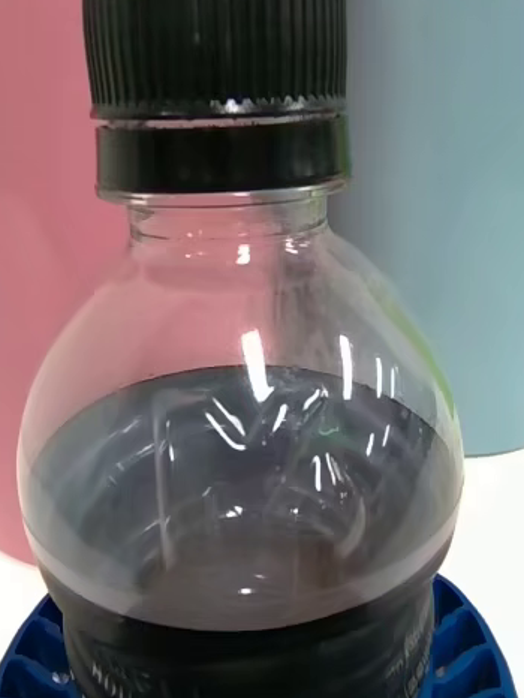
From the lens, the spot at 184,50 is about 70 mm away.
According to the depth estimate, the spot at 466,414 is 261 mm from the camera.
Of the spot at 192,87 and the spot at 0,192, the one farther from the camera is the spot at 0,192.
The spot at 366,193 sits 230 mm from the camera.
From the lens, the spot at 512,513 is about 244 mm away.
